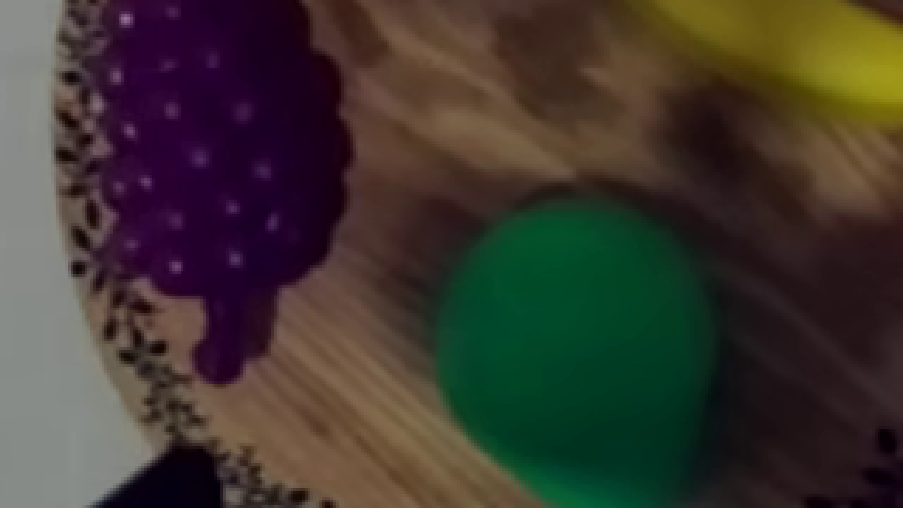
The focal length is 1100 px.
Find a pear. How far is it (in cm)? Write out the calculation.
Position in the image: (574, 362)
Edges: (531, 493), (627, 207)
Span in pixels = sqrt((627 - 531)**2 + (493 - 207)**2) = 302 px
Physical span ~ 6.4 cm
Depth = focal length * physical span / span in pixels = 1100 * 6.4 / 302 = 23.3 cm
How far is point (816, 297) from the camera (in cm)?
25.8
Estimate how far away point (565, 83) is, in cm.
27.1
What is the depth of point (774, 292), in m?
0.261
